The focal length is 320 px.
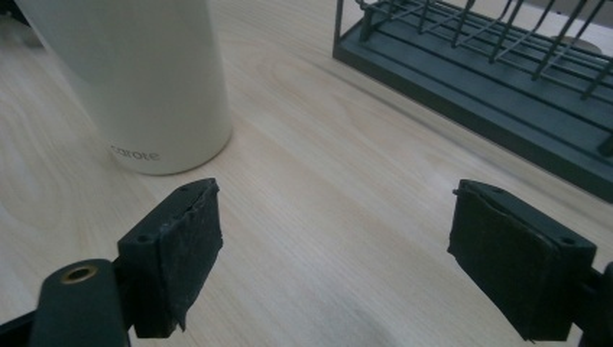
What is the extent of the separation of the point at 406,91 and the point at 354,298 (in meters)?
0.167

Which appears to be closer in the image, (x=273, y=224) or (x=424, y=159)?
(x=273, y=224)

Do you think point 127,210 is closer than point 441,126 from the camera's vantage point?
Yes

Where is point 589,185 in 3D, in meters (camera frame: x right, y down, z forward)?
(0.168, 0.007, 0.185)

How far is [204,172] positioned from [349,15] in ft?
0.882

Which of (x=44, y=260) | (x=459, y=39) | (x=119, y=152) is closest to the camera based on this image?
(x=44, y=260)

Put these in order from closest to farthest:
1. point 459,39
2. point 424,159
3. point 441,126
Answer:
point 424,159, point 441,126, point 459,39

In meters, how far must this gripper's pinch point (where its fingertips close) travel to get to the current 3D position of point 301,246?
0.060

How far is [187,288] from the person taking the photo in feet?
0.243

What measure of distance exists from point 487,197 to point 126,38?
144mm

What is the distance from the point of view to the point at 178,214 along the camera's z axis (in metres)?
0.072

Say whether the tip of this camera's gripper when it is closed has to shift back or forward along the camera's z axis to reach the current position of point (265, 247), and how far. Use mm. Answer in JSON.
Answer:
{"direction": "forward", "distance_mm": 49}

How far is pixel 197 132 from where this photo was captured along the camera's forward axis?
17.6 centimetres

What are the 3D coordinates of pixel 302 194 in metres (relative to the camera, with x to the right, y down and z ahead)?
(-0.002, 0.012, 0.184)

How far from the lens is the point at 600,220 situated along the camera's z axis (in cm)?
17.8

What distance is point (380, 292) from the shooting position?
0.148 m

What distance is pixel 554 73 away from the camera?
0.753 ft

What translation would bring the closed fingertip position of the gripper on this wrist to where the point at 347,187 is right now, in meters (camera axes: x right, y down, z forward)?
(0.016, 0.002, 0.076)

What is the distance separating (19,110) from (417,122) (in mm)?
289

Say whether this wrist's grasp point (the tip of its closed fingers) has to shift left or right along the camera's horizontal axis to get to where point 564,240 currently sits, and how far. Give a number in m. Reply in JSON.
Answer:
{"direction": "right", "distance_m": 0.044}

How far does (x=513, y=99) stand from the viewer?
8.48 inches

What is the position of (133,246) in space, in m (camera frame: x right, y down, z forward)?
(-0.034, 0.014, 0.062)

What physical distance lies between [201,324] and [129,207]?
0.080m

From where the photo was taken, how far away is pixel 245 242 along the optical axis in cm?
16.3

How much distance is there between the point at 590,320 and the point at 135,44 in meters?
0.168

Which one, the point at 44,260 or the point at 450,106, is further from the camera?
the point at 450,106

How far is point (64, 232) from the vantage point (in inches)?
6.39
